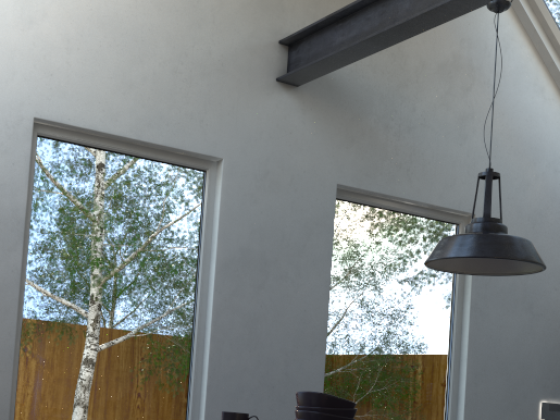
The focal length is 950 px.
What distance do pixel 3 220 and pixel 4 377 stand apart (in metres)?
0.68

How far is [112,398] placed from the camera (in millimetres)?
4336

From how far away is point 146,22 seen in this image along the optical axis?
15.1ft

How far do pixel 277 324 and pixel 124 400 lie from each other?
2.95 ft

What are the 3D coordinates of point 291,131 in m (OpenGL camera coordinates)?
(0.06, 0.39, -5.01)

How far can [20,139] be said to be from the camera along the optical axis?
4.17 m

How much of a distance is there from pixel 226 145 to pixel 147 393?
128 centimetres

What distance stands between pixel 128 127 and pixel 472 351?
2.38 m

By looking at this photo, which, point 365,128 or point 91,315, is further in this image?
point 365,128

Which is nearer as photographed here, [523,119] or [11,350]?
[11,350]

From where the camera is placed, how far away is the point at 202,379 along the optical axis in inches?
180

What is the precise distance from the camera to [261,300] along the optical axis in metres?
4.77

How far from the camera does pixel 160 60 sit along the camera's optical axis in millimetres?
4632

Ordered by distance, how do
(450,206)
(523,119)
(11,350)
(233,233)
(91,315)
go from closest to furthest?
(11,350)
(91,315)
(233,233)
(450,206)
(523,119)

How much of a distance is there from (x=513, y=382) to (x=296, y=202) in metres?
1.78

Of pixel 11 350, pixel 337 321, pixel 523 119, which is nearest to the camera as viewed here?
pixel 11 350

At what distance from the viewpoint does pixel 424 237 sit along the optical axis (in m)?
5.53

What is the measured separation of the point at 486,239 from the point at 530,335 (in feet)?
8.10

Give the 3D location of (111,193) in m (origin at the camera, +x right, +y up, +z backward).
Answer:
(-0.79, 0.08, -4.49)

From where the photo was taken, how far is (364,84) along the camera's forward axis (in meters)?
5.32

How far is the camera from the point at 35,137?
4276 mm

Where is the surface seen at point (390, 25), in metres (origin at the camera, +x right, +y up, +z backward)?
(0.47, 0.77, -4.29)

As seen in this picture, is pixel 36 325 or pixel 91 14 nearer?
pixel 36 325
